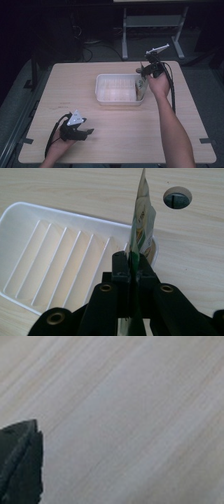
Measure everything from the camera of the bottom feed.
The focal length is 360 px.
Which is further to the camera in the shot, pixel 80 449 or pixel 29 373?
pixel 29 373

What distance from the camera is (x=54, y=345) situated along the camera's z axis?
180 mm

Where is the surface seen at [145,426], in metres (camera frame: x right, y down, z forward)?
(0.014, 0.003, 0.156)

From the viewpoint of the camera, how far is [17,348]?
0.180 m

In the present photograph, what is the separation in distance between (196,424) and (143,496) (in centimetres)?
4.0

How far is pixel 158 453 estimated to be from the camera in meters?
0.150

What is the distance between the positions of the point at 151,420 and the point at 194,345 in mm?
47

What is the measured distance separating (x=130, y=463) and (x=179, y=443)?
0.90 inches

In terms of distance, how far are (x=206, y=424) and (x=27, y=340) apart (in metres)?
0.098

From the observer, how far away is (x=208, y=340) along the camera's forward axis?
17.8 centimetres

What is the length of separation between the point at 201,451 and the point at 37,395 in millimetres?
78

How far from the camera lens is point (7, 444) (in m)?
0.085

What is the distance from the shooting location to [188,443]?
152 millimetres

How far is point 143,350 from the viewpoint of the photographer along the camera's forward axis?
177 mm

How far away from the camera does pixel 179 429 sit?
0.155 m

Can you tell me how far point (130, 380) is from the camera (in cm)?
16.9

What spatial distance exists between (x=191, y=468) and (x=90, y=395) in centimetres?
5.6

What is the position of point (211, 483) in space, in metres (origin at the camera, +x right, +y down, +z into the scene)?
(0.039, 0.025, 0.143)

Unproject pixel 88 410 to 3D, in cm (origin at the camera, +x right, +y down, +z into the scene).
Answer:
(-1.0, -0.4, 16.1)
